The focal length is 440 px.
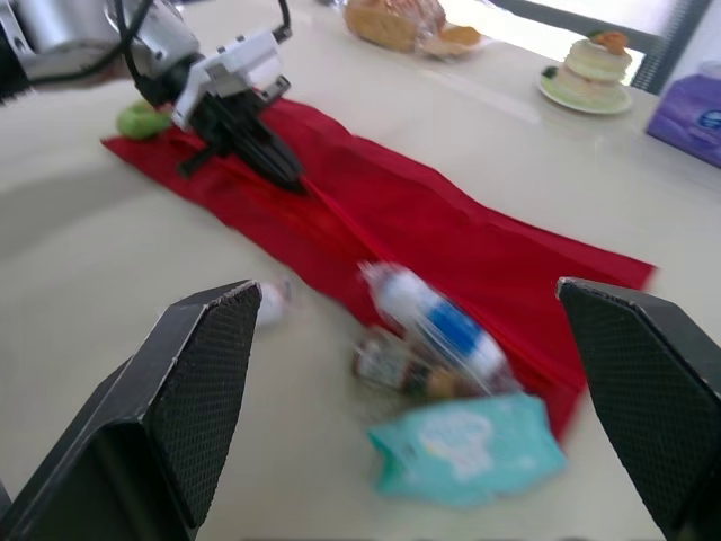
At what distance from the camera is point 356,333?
0.30 metres

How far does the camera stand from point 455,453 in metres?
0.22

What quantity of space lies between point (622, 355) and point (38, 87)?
412 millimetres

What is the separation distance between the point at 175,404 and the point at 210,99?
32.4 cm

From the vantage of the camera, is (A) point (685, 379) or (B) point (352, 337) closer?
(A) point (685, 379)

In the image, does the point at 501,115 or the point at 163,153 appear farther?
the point at 501,115

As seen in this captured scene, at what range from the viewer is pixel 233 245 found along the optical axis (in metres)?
0.35

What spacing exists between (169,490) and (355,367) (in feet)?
0.71

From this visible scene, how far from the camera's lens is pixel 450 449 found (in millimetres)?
223

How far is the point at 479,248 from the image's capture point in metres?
0.35

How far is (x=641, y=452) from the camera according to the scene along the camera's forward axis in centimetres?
7.3

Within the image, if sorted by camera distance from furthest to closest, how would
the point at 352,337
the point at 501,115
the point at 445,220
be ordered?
the point at 501,115
the point at 445,220
the point at 352,337

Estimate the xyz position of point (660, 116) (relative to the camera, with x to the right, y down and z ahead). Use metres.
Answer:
(0.344, -0.180, 0.502)

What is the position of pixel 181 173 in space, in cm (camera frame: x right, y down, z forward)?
(-15.4, -8.5, 37.5)

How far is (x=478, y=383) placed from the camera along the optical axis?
251 mm

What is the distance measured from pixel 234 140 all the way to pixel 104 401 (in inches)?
13.07

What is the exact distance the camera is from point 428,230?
0.36 meters

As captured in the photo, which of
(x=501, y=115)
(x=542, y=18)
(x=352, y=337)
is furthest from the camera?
(x=542, y=18)

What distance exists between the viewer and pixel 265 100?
359 mm

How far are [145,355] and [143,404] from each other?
10 mm

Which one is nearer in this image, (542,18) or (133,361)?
(133,361)

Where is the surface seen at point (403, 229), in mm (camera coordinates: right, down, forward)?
(34, -35, 362)

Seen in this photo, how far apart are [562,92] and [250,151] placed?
16.05 inches
